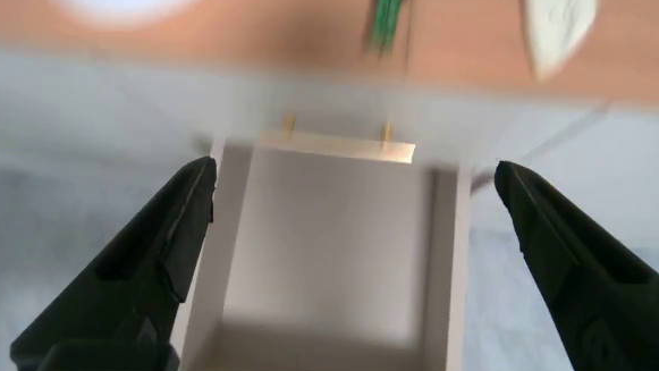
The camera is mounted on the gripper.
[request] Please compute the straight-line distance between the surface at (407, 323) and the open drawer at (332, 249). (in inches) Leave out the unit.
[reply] 6.1
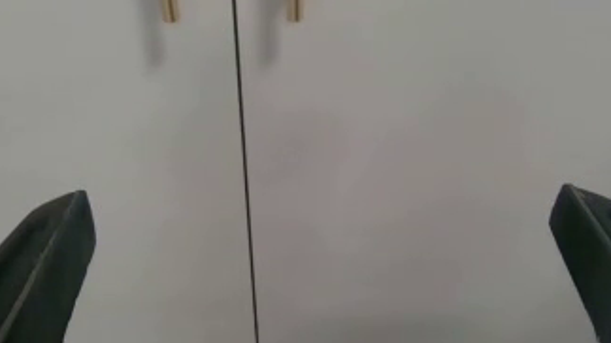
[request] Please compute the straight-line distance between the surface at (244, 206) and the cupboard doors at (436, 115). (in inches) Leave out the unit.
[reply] 6.5
